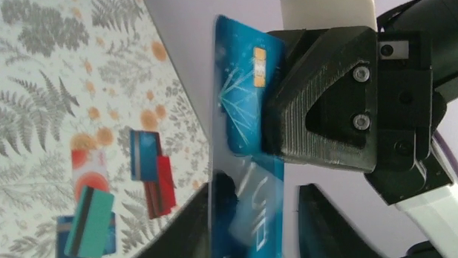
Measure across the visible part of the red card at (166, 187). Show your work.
True span ≈ 9.2 cm
Endpoints: (162, 156), (169, 209)
Apparent span = √((169 - 162)² + (209 - 156)²) = 53 px
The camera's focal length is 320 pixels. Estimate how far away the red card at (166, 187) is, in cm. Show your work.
Distance = focal length · true span / apparent span = 320 · 9.2 / 53 = 55.5 cm
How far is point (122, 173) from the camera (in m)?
0.497
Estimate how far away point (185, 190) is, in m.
0.612
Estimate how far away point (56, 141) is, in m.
0.423
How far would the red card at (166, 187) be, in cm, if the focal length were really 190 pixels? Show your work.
Distance = focal length · true span / apparent span = 190 · 9.2 / 53 = 33.0 cm
